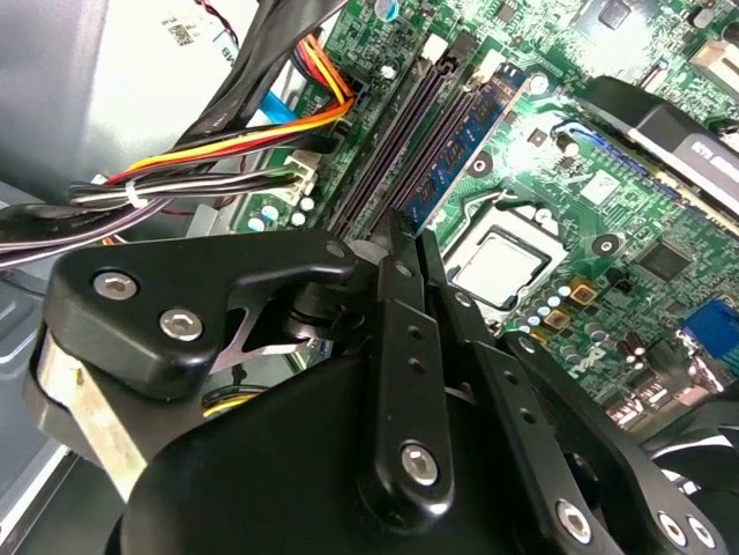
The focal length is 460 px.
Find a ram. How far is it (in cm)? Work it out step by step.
Pixel: (463, 152)
Edge pixels: (411, 220), (513, 66)
Size in pixels = √((513 − 411)² + (220 − 66)²) = 185 px
Real size ≈ 6.3 cm
Depth = focal length × real size / size in pixels = 460 × 6.3 / 185 = 15.7 cm
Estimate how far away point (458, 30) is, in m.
0.172
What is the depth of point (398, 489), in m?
0.061
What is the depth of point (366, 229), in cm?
21.4
